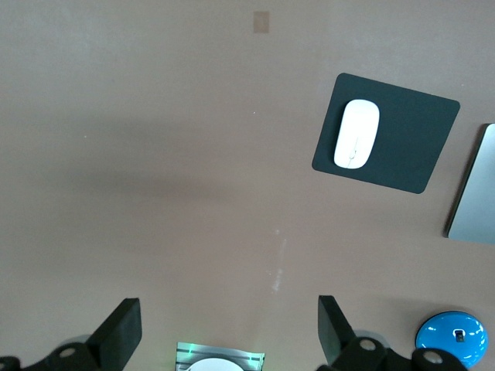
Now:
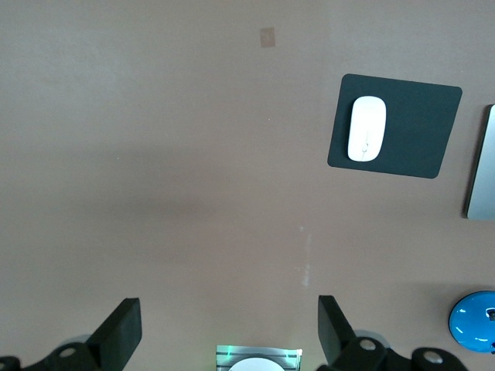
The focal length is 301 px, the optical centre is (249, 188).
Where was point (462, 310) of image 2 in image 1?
[430, 328]
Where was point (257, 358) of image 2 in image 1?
[218, 358]
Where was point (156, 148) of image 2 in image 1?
[129, 130]
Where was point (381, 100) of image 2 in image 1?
[375, 106]
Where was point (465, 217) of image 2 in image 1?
[445, 236]
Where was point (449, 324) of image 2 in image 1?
[416, 340]
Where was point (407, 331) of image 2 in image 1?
hidden
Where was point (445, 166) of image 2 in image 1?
[432, 182]
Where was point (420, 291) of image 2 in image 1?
[391, 306]
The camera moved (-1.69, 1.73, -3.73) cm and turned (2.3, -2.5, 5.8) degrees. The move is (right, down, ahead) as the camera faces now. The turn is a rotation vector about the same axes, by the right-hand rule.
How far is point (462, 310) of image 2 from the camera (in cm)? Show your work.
In image 1: (430, 328)
Lens distortion: small
With the camera's turn undone = (430, 328) rotated by (-2.3, 2.5, -5.8) degrees = (467, 327)
Disparity in y = 327 − 310 = 17 px
Pixels from centre = 327 − 188 = 139 px
Depth = (focal length × move down − pixels from centre × move ahead) / disparity = (301 × 1.73 − 139 × (-3.73)) / 17 = (520.73 − (-518.47)) / 17 = 1039.2 / 17 = 61.1 cm
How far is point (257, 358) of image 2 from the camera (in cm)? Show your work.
In image 1: (218, 358)
Lens distortion: small
With the camera's turn undone = (218, 358) rotated by (-2.3, 2.5, -5.8) degrees = (249, 376)
Disparity in y = 376 − 358 = 18 px
Pixels from centre = 376 − 188 = 188 px
Depth = (focal length × move down − pixels from centre × move ahead) / disparity = (301 × 1.73 − 188 × (-3.73)) / 18 = (520.73 − (-701.24)) / 18 = 1221.97 / 18 = 67.9 cm
